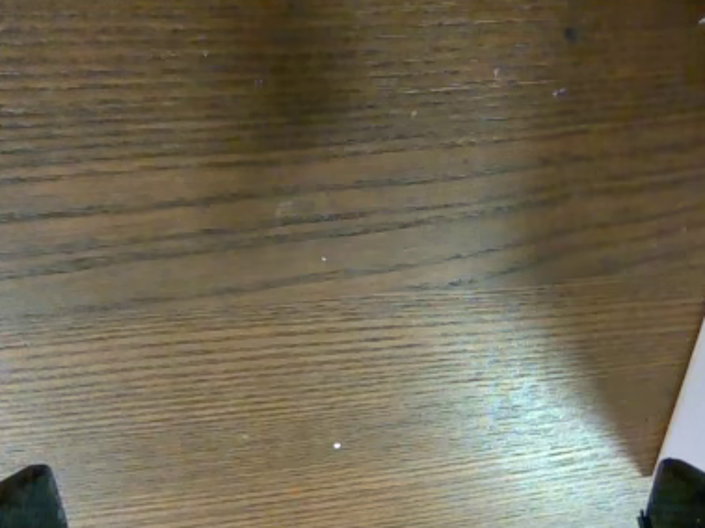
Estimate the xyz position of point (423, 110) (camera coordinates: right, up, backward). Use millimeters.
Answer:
(15, 32, -128)

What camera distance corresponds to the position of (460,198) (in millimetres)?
137

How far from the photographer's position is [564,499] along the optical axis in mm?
184

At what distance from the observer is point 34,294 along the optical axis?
126mm

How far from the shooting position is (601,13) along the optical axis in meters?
0.127

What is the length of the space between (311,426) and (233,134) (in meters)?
0.076

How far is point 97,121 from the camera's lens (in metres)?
0.116

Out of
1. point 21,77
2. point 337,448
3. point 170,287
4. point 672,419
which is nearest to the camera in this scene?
point 21,77

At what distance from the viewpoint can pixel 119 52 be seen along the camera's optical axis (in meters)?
0.112

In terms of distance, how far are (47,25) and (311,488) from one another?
0.405 ft

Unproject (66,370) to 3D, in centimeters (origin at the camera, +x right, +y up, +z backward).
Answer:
(-6.4, -2.4, -13.4)

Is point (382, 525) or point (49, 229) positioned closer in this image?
point (49, 229)

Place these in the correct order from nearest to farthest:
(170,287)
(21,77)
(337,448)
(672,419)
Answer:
(21,77), (170,287), (337,448), (672,419)

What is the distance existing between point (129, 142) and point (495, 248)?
3.30 inches

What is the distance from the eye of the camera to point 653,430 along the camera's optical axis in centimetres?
18.0

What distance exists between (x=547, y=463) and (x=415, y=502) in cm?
4.1

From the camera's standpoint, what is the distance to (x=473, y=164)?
0.134m

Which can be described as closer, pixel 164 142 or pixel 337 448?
pixel 164 142

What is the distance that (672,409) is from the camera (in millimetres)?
177

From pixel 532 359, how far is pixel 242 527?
0.091 m

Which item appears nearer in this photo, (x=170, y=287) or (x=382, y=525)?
(x=170, y=287)

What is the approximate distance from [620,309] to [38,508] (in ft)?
0.457

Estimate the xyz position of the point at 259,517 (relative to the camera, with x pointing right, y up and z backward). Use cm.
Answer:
(-2.5, -6.9, -16.2)
